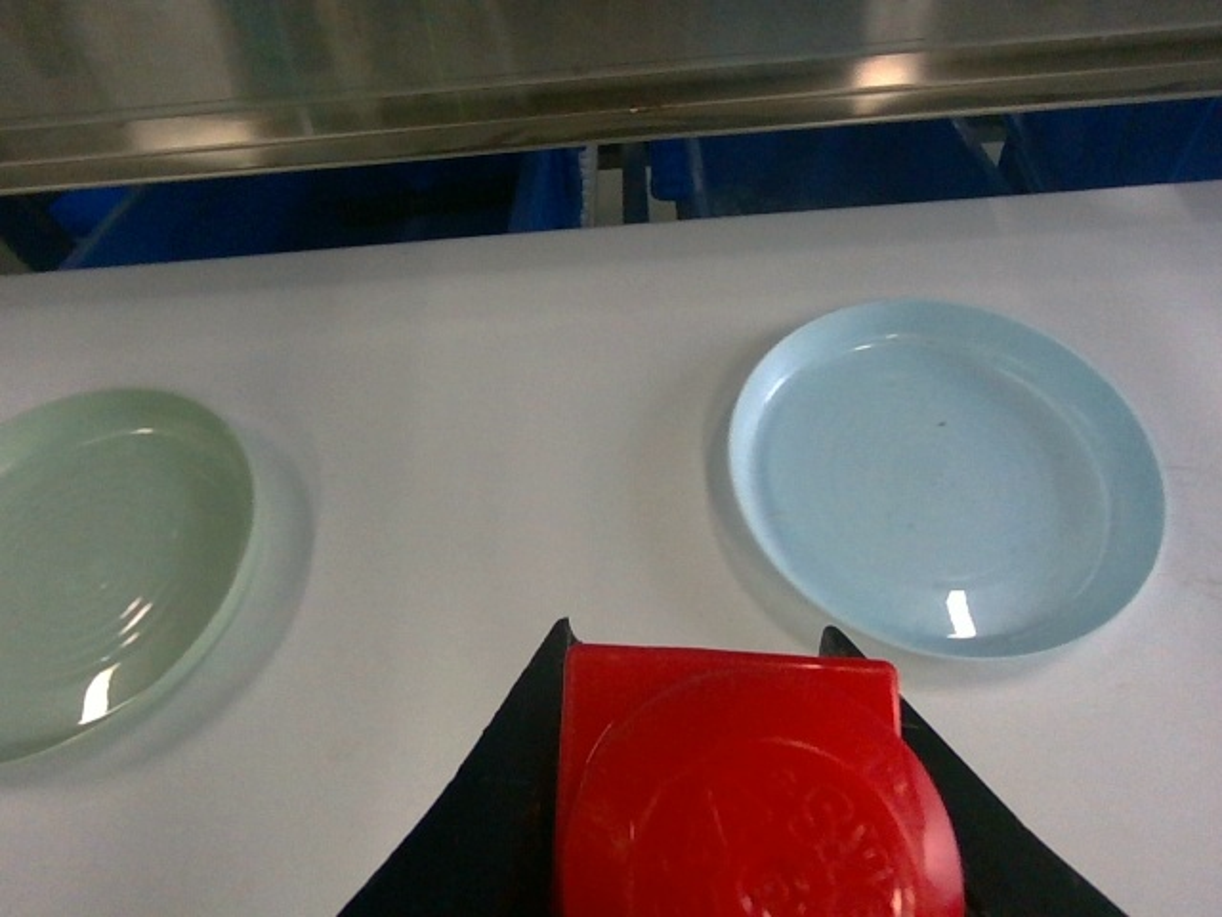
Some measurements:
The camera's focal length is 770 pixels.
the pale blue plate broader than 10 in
no

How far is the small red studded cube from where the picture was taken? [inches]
2.4 in

